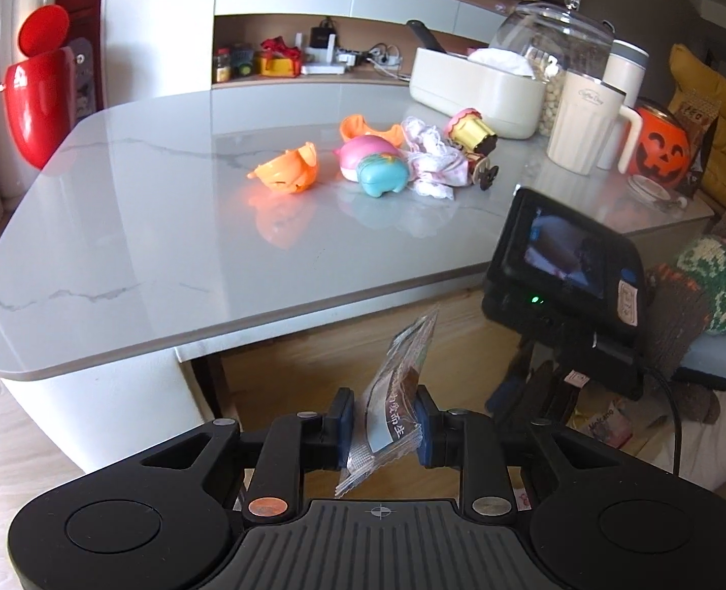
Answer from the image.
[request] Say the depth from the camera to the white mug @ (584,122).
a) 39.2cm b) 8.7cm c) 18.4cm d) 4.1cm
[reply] a)
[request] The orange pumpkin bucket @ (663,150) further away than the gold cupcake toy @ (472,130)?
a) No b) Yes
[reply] b)
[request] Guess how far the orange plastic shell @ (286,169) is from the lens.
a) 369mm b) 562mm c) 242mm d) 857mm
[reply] c)
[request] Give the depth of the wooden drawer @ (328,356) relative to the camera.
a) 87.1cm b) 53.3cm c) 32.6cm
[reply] c)
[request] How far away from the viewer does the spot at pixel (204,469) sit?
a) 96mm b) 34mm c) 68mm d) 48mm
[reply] c)
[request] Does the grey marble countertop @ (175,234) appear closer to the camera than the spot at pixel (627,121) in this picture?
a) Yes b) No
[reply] a)
